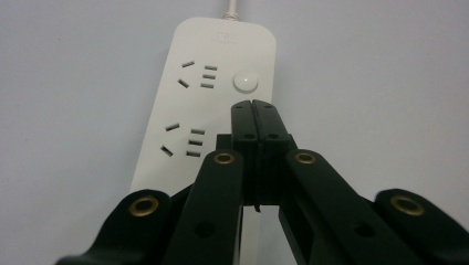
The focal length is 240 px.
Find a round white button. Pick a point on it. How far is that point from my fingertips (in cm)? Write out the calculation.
Where the fingertips would meet: pixel (256, 136), depth ≈ 11.2 cm
Round white button: pixel (247, 78), depth ≈ 15.0 cm
Ahead = object depth − fingertip depth = 15.0 − 11.2 = 3.8 cm
Right of the fingertips ≈ -0.2 cm
Down from the fingertips ≈ -3.6 cm
Straight-line distance = √(ahead² + right² + down²) = √(3.8² + (-0.2)² + (-3.6)²) = 5.2 cm
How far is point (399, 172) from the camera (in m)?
0.163
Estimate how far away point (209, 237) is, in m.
0.049
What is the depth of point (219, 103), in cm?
14.6
